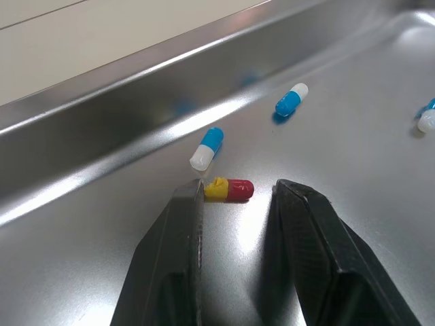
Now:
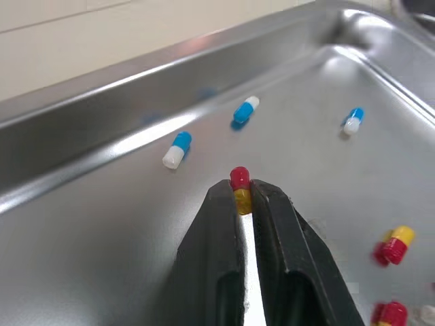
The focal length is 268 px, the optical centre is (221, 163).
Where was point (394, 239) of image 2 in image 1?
out of view
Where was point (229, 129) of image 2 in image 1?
[270, 123]
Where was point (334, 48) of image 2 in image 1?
[416, 15]
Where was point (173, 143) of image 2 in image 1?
[202, 142]
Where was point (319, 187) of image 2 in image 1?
[377, 200]
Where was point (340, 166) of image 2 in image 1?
[407, 172]
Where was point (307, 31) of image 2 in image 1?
out of view
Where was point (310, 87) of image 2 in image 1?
[377, 69]
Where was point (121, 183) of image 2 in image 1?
[146, 184]
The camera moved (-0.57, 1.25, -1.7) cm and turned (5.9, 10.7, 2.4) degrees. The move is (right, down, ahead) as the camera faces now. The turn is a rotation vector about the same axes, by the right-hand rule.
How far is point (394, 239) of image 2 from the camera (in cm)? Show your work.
Same point in image 1: out of view, so can't triangulate
Estimated depth ≈ 11.9 cm
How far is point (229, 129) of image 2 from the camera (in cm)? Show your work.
Same point in image 1: (270, 123)
Lens distortion: small
Corrected for the turn = (270, 123) rotated by (-5.9, -10.7, -2.4) degrees = (218, 150)
Parallax in y = 150 − 129 = 21 px
Pixels from centre = 150 − 163 = -13 px
Depth = (focal length × move down − pixels from centre × move ahead) ÷ parallax = (268 × 1.25 − (-13) × (-1.7)) ÷ 21 = (335 − 22.1) ÷ 21 = 312.9 ÷ 21 = 14.9 cm
